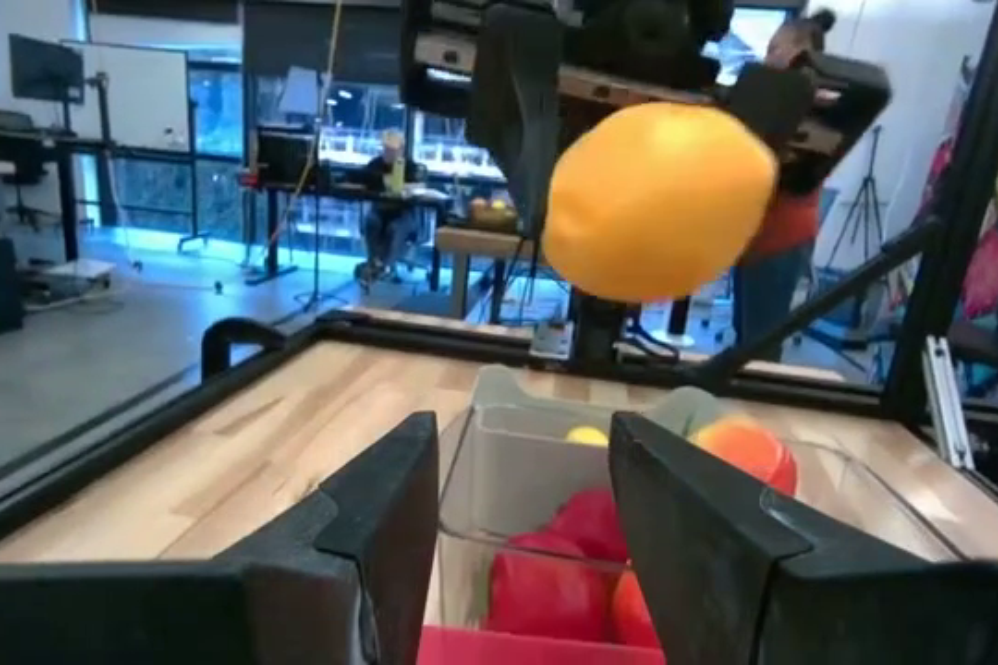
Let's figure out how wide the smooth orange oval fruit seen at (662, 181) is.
2.3 in.
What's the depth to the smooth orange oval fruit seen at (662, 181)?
6.1 in.
